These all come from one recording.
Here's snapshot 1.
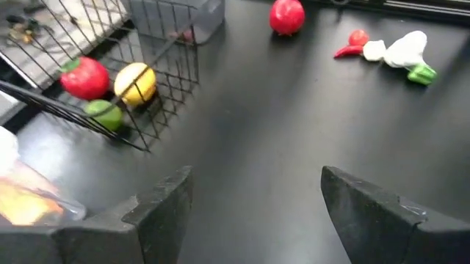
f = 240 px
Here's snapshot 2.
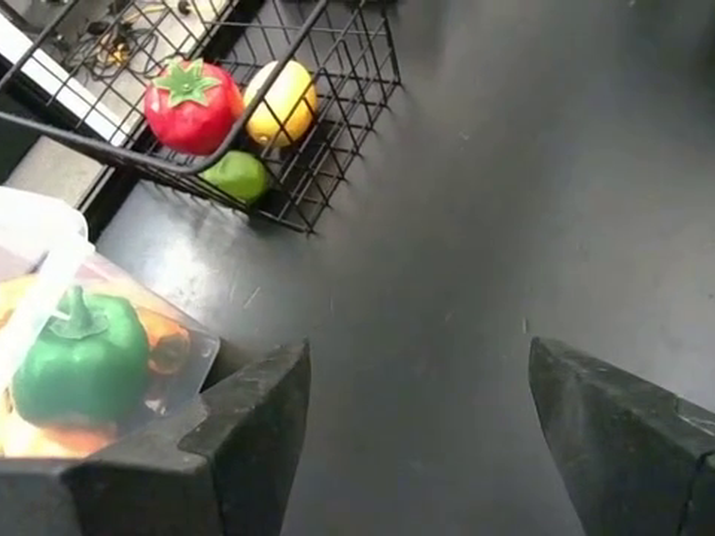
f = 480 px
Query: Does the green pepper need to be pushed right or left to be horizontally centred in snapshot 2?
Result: right
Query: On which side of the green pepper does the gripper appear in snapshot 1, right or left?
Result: left
